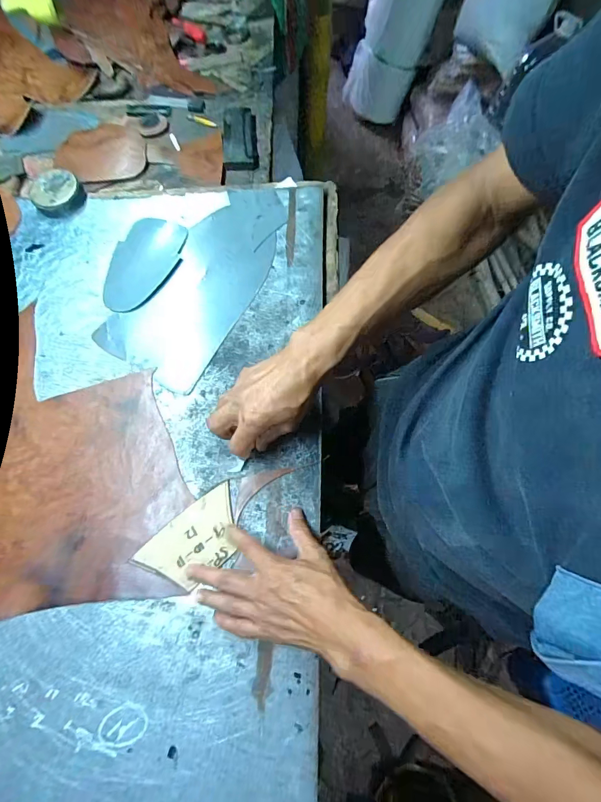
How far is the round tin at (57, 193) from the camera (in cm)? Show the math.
Opposite edges: (27, 195), (86, 195)
Real size ≈ 9.4 cm
Apparent size = 86 - 27 = 59 px
Focal length ≈ 390 px
Depth = focal length · real size / apparent size = 390 · 9.4 / 59 = 62.1 cm
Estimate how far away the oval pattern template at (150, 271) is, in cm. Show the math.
Opposite edges: (176, 222), (111, 311)
Real size ≈ 16.4 cm
Apparent size = √((176 - 111)² + (311 - 222)²) = 110 px
Depth = focal length · real size / apparent size = 390 · 16.4 / 110 = 58.1 cm
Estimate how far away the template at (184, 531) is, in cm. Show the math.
Opposite edges: (133, 561), (229, 483)
Real size ≈ 13.7 cm
Apparent size = √((229 - 133)² + (561 - 483)²) = 124 px
Depth = focal length · real size / apparent size = 390 · 13.7 / 124 = 43.1 cm
